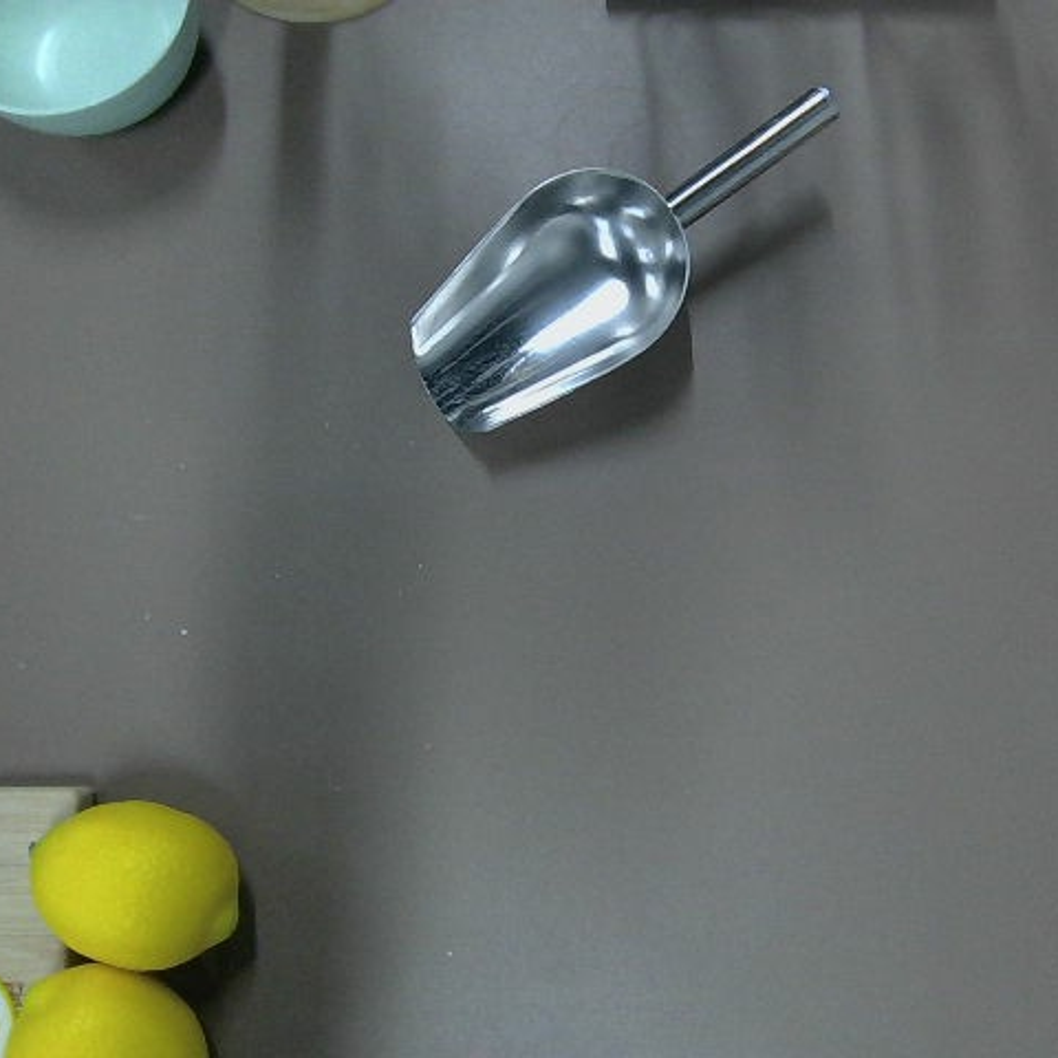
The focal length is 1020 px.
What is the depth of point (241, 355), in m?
0.521
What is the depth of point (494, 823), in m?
0.479
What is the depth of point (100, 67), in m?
0.541
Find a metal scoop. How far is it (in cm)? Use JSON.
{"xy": [578, 281], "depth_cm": 49.5}
